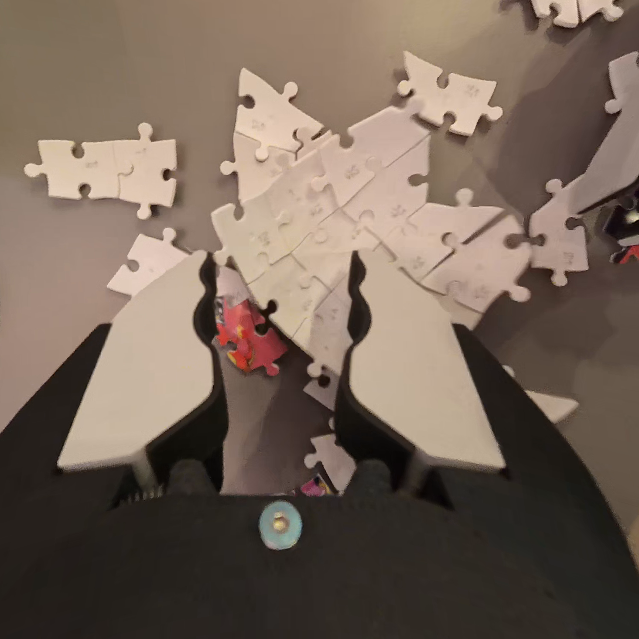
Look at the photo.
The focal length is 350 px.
Query: Could you check if the point at (368,540) is closer to the camera than 0.96 inches?
Result: No.
Query: What's the distance to the point at (156,369) from the camera position?
Result: Its depth is about 3.0 inches.
Query: Along the viewing direction, how far away is the point at (303,183)?
Result: Maybe 5.3 inches.
Query: Camera-to-point at (455,82) range?
Result: Roughly 5.7 inches.
Query: Does the camera see the point at (500,312) at a greater distance than the point at (602,165)?
Result: Yes.
Query: Length of the straight line joining the point at (275,115) and the point at (156,369)?
Result: Straight line: 4.6 inches.
Query: How far off is the point at (303,183) from the point at (368,540)?
Result: Somewhere around 4.6 inches.
